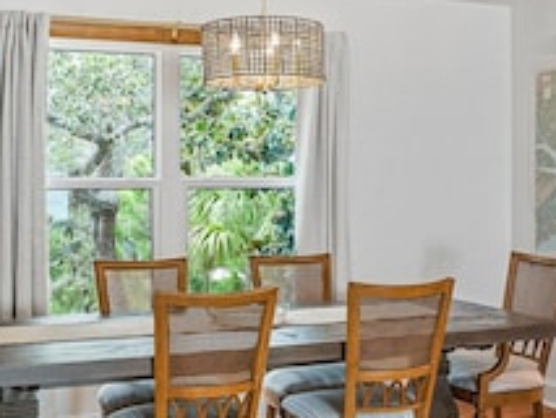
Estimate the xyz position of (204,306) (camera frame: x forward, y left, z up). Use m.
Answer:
(2.84, 0.22, -0.30)

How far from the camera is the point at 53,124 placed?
4.71 m

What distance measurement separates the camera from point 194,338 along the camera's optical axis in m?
3.00

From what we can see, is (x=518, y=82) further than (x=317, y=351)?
Yes

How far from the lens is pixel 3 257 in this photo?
435cm

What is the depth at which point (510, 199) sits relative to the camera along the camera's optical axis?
5.69m

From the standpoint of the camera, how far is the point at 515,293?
13.8ft

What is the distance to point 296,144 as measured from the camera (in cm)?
518

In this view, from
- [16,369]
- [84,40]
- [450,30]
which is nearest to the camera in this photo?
[16,369]

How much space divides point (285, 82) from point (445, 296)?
0.97 m

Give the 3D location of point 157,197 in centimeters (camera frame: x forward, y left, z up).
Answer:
(489, 63, 6)

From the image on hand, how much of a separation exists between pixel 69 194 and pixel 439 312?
2.27m

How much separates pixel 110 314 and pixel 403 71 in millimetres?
2396

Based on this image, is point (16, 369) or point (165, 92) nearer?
point (16, 369)

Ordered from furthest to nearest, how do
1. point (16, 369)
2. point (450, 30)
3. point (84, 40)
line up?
1. point (450, 30)
2. point (84, 40)
3. point (16, 369)

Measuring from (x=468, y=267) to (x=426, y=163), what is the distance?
70cm

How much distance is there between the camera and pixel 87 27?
4668 mm

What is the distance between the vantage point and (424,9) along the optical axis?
5489 mm

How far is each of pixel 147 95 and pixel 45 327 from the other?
1.64 meters

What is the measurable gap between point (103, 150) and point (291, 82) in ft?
5.56

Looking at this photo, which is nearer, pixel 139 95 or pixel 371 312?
pixel 371 312

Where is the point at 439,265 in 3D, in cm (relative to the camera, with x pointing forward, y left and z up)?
(553, -98, -34)

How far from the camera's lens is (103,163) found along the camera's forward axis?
189 inches
